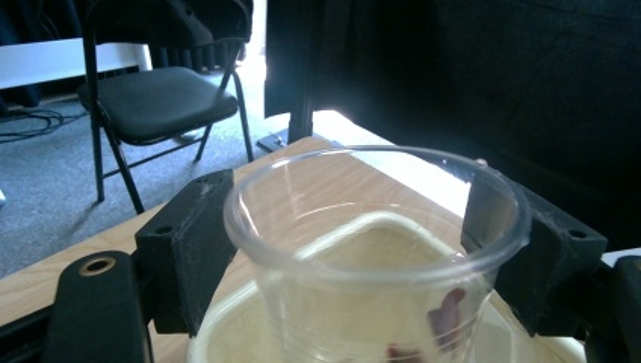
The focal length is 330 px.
Q: Checking: how far is pixel [584, 89] from my camera right now?
A: ~97.6 cm
Q: Does pixel [537, 61] appear deeper in the image than pixel [546, 279]?
A: yes
Q: how far apart pixel [416, 65] and pixel [321, 27]
A: ~42.1 cm
Q: How far into the scene is pixel [27, 260], counting from the camera?
A: ~100.8 cm
Q: How far into the scene is pixel [416, 65], counting from the camera?
A: ~133.4 cm
Q: Pixel [74, 180]: more than 300 cm from the lens or not?
A: no
